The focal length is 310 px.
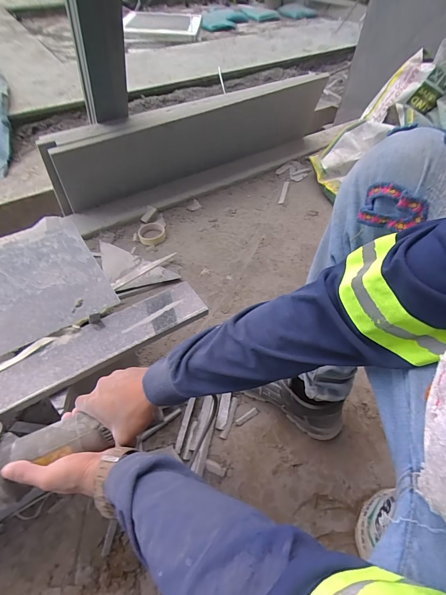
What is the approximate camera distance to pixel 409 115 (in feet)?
3.171

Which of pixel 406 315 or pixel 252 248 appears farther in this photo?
pixel 252 248

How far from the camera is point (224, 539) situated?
0.230 m

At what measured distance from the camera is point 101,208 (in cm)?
100.5

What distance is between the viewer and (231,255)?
3.071ft

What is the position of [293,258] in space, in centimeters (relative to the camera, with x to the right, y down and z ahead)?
(21.1, -11.8, 92.7)

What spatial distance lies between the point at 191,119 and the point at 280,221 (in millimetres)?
417

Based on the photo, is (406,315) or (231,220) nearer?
(406,315)

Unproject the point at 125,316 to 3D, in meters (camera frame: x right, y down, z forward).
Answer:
(-0.167, 0.033, 0.526)

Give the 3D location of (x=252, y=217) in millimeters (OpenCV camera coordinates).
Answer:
(101, -271, 1043)

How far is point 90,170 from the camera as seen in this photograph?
0.889m

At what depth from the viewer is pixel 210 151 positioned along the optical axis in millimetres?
1090

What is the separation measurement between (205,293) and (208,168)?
0.558 m

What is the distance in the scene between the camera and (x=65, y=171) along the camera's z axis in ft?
2.795

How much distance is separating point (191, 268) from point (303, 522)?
2.133 ft

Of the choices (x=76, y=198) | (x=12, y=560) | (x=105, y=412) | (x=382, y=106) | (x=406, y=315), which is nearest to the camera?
(x=406, y=315)

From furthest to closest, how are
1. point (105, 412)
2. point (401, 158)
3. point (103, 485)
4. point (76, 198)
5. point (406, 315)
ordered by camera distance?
point (76, 198) > point (105, 412) > point (103, 485) > point (401, 158) > point (406, 315)

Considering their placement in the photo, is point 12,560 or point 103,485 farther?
point 12,560

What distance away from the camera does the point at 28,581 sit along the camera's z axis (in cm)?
47.7

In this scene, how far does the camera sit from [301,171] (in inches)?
47.57

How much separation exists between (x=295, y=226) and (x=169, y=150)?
474 millimetres

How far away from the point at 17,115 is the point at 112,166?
746 mm

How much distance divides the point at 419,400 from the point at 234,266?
2.225 ft
